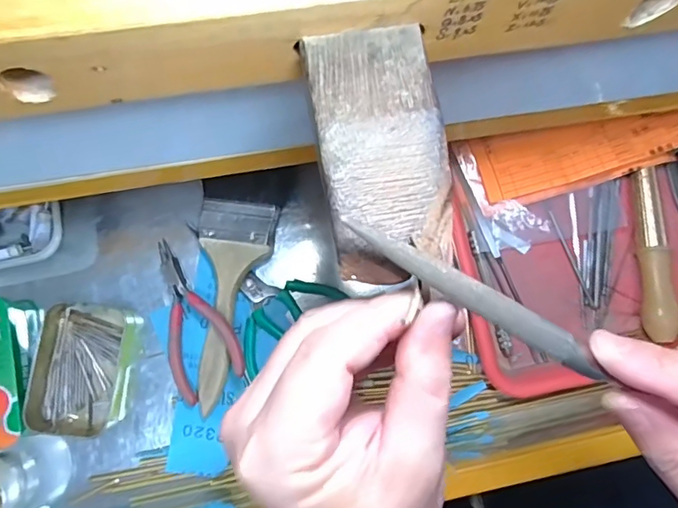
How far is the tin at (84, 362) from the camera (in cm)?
37.9
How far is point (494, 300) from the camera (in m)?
0.17
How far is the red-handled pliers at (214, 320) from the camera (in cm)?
38.7
